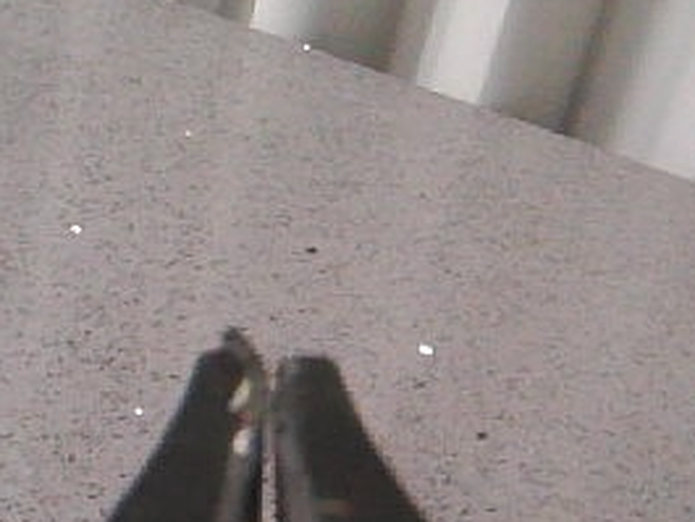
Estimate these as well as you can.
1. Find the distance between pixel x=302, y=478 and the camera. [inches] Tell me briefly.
The camera is separated from pixel x=302, y=478 by 3.6 inches.
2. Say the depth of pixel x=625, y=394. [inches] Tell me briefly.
Measured from the camera, pixel x=625, y=394 is 21.3 inches away.
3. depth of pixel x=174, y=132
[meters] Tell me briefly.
From where the picture was taken, pixel x=174, y=132 is about 0.634 meters away.
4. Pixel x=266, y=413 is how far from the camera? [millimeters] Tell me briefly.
The camera sees pixel x=266, y=413 at a depth of 102 millimeters.
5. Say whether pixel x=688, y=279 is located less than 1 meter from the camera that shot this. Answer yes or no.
yes
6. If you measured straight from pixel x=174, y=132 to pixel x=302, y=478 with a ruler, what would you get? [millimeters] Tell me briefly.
A string stretched from pixel x=174, y=132 to pixel x=302, y=478 would measure 555 millimeters.
